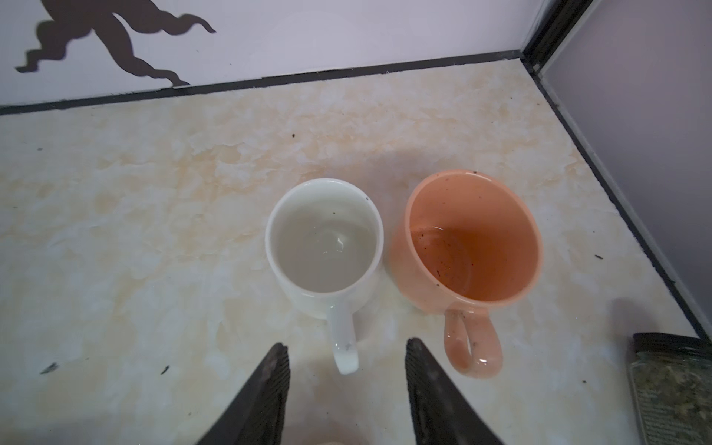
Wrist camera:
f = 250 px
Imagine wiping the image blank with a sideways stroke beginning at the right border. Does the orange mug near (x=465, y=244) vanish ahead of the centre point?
yes
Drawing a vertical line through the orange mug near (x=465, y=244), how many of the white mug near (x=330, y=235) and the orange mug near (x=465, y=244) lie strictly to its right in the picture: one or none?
none
